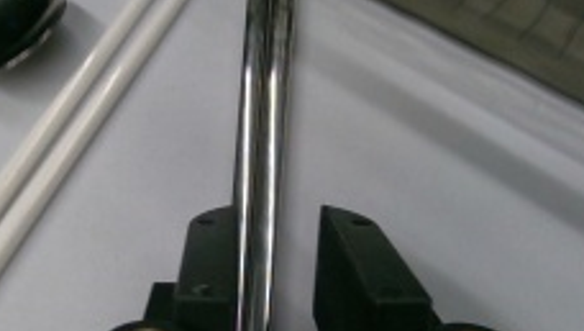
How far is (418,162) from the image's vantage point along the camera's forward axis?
146mm

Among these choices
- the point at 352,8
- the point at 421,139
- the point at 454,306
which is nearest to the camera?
the point at 454,306

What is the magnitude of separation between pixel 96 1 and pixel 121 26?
1.6 cm

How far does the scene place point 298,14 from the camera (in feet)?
0.555

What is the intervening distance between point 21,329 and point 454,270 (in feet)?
0.336

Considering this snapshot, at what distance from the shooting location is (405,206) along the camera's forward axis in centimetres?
14.0

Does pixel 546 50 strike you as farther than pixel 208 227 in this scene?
Yes

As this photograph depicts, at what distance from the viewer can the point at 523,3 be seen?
5.52 inches

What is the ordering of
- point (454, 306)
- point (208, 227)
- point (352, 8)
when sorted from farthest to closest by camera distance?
point (352, 8) → point (454, 306) → point (208, 227)

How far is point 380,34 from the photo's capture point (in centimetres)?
16.5

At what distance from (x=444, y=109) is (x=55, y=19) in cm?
10.7

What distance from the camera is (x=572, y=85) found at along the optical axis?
149 millimetres

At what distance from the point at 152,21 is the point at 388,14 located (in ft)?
0.227

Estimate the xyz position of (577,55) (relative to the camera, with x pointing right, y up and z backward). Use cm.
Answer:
(6.6, 2.5, -14.1)

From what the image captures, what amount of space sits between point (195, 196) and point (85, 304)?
0.038 meters

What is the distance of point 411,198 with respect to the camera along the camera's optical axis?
141 millimetres

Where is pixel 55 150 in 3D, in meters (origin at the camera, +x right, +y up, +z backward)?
(-0.064, 0.004, -0.145)

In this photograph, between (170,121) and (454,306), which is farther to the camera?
(170,121)

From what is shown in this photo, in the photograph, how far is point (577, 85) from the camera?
148 millimetres

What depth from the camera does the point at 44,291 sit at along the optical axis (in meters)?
0.127

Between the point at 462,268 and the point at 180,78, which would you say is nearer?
the point at 462,268

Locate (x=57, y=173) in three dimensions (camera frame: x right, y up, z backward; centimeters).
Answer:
(-6.2, -0.2, -14.2)

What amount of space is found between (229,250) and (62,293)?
6.7 centimetres
